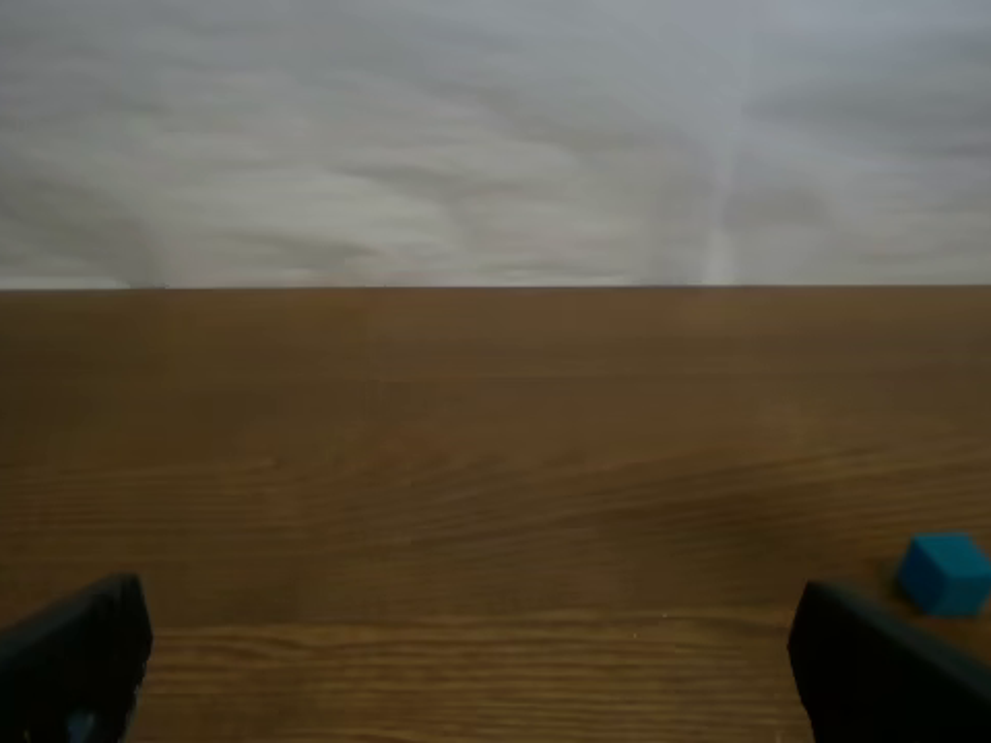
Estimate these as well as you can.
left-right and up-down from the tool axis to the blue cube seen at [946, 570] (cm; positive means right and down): [+21.1, +14.3]
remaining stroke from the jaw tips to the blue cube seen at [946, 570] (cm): 17.5
